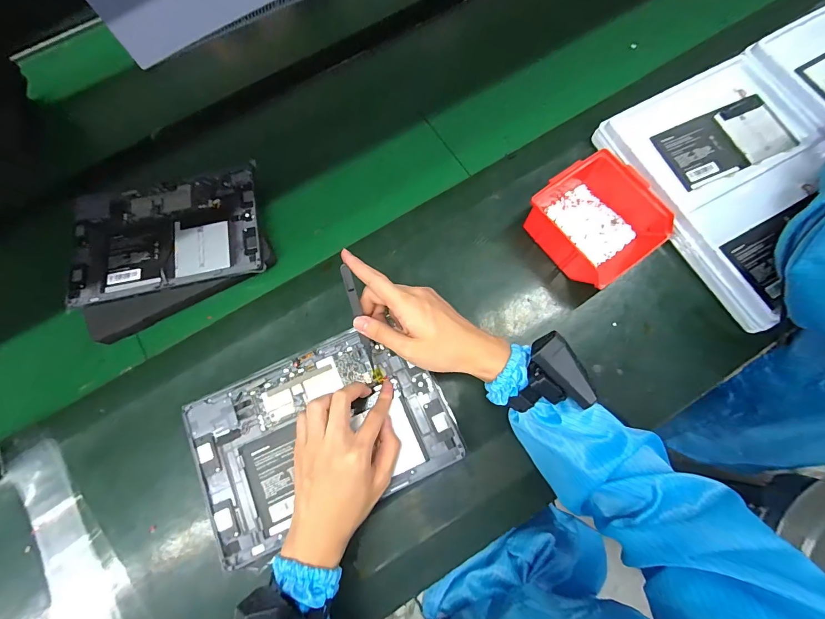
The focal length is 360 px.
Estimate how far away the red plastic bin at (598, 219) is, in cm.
44.4
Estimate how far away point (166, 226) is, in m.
0.475
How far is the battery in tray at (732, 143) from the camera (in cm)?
48.8
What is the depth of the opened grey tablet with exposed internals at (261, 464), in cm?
37.5
